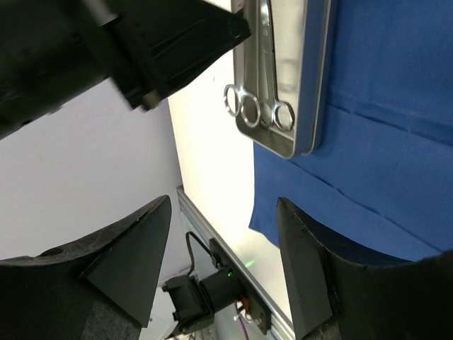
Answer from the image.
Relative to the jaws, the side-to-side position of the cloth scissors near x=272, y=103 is 0.043 meters right.
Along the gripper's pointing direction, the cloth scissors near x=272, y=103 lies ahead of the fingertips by 0.138 meters.
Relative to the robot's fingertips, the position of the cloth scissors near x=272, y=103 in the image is higher.
